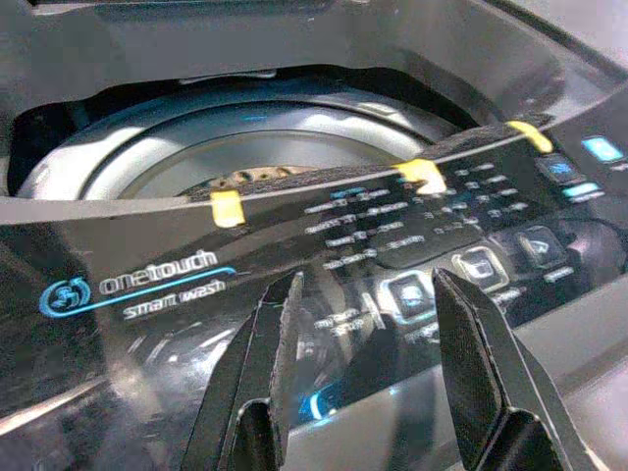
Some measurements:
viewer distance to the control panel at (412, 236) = 0.151 meters
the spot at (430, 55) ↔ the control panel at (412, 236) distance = 0.321 meters
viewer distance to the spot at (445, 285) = 0.099 meters
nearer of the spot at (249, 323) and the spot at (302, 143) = the spot at (249, 323)
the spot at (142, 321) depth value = 0.118 meters
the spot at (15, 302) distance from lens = 0.113 meters
